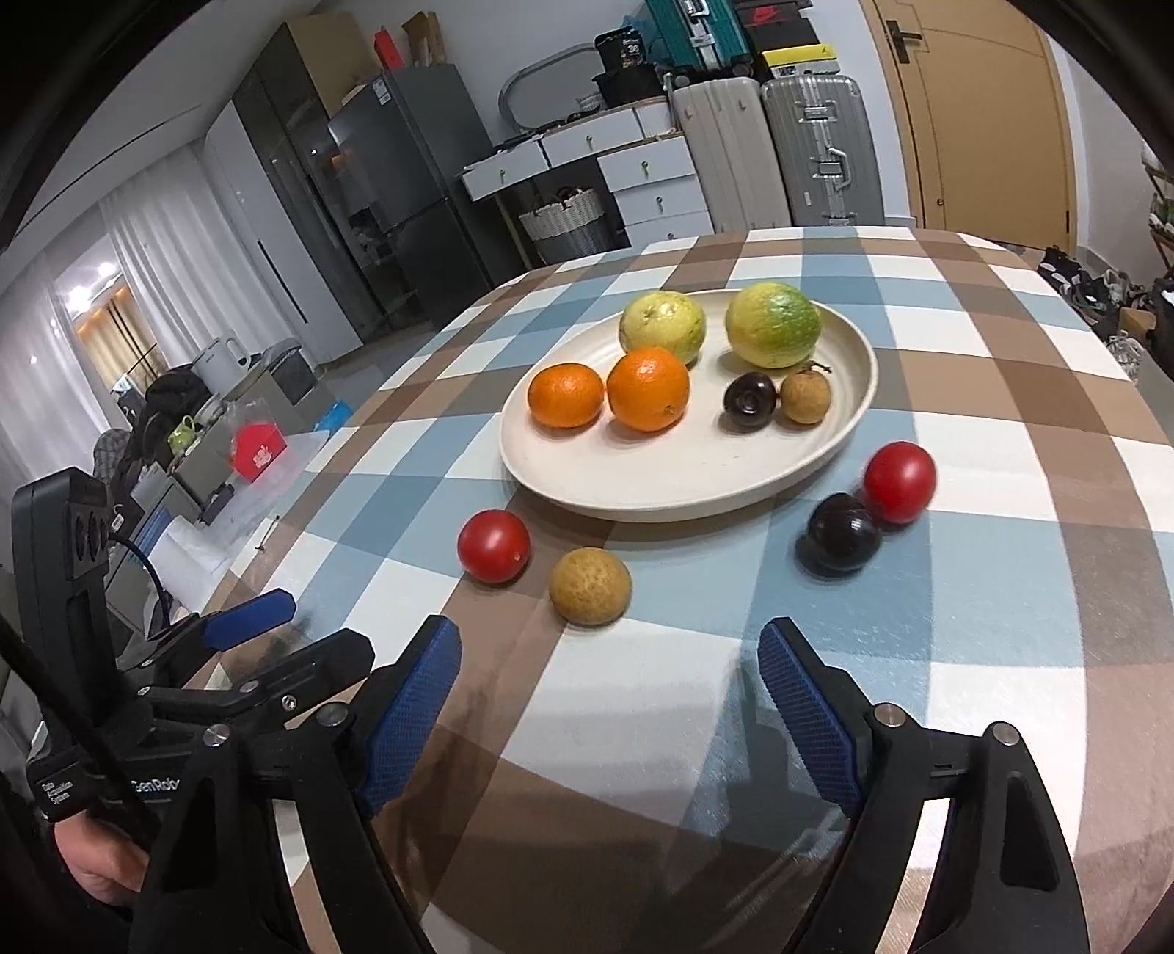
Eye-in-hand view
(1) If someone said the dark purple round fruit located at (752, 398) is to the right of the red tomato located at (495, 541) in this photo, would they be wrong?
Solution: no
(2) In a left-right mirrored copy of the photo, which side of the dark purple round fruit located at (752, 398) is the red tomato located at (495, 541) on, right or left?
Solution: right
